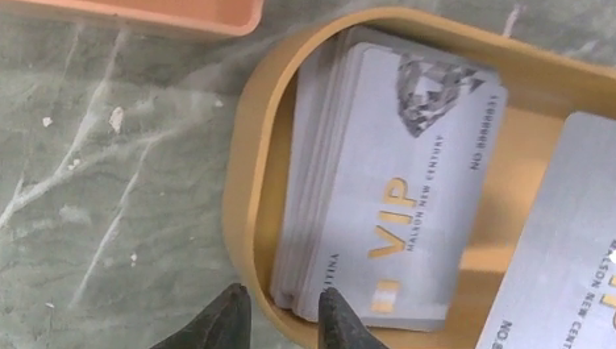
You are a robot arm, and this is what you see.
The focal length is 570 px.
[request] Does the surface at 535,233 or the surface at 460,11 sit farther from the camera?
[reply] The surface at 460,11
[request] Does the surface at 573,204 or the surface at 142,273 sit farther from the camera?
[reply] The surface at 142,273
[request] How far is the surface at 232,15 from where the picture was taken? Roughly is fine. Write numbers in words.
[reply] Sixteen centimetres
[request] What is the depth value of the surface at 26,287? Roughly is fine. Write numbers in words.
[reply] Seventeen centimetres
[request] Under 7.9 centimetres from the camera, the surface at 387,92?
[reply] Nope
[request] What is the Euclidean distance between the surface at 142,273 and the surface at 573,204? Roughly is fine. Write numbers in words.
[reply] Thirteen centimetres
